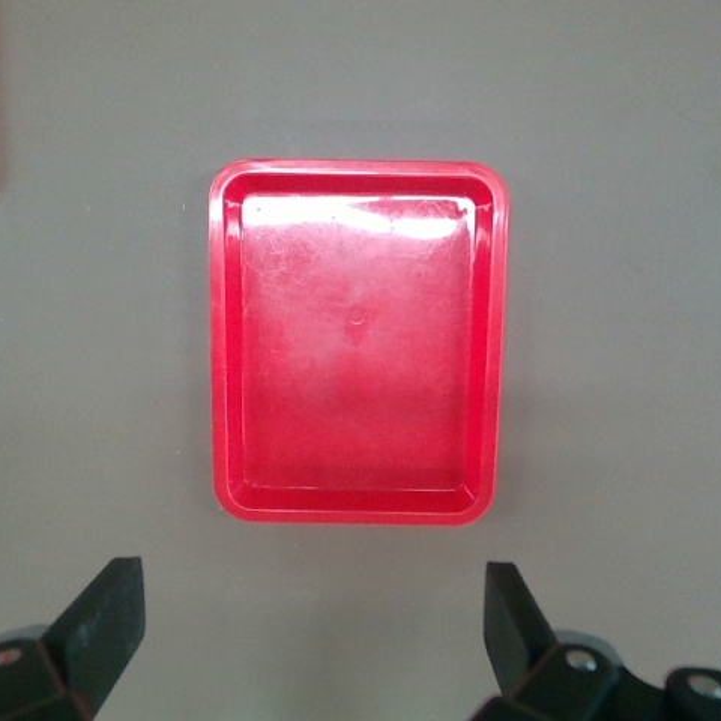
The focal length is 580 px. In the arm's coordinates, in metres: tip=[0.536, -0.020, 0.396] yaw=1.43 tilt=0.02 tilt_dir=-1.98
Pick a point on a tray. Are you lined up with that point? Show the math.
Tray: pixel (359, 269)
Where the gripper would land: (351, 379)
Error right in the image ≈ 0.009 m
Error up in the image ≈ 0.104 m
Image right, in the arm's axes = (cos(yaw), sin(yaw)) = (cos(1.43), sin(1.43)) = (0.140, 0.990)
Image up, in the arm's axes = (-sin(yaw), cos(yaw)) = (-0.990, 0.140)
Move = error right × image right + error up × image up = 0.009 × (0.140, 0.990) + 0.104 × (-0.990, 0.140) = (-0.102, 0.023) m
Goal = tip + move = (0.536, -0.020) + (-0.102, 0.023) = (0.434, 0.003) m
Distance to move = √((-0.102)² + 0.023²) = 0.105 m
Lined up (within 0.02 m)? 0.105 ≥ 0.02, so no
